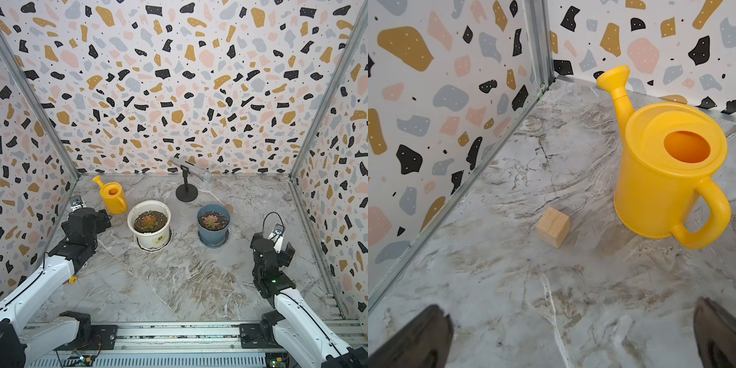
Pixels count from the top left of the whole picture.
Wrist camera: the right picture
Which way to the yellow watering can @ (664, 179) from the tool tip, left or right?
Easy: right.
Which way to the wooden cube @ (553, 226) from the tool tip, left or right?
Easy: left.
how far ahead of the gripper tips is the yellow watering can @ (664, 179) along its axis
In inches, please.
Estimated 5.5 inches.
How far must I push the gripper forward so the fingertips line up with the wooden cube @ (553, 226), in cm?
Roughly 17.4 centimeters.
